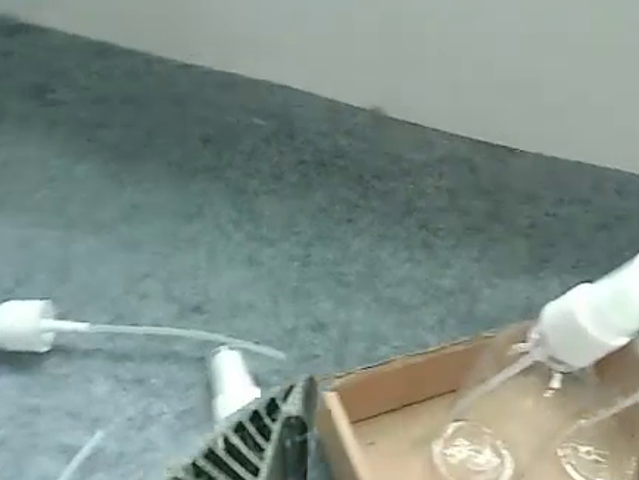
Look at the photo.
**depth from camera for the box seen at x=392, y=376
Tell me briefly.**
The depth is 28.4 cm.

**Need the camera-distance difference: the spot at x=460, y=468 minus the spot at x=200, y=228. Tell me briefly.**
I'd say -7.4 cm.

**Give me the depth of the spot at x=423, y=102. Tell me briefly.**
The camera is 44.3 cm from the spot at x=423, y=102.

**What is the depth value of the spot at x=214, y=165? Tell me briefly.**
It's about 40.1 cm away.

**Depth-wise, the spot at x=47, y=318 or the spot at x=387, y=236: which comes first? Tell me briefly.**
The spot at x=47, y=318, it seems.

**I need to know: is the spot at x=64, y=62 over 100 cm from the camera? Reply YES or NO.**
NO

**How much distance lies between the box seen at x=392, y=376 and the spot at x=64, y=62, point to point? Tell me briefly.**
approx 30.2 cm

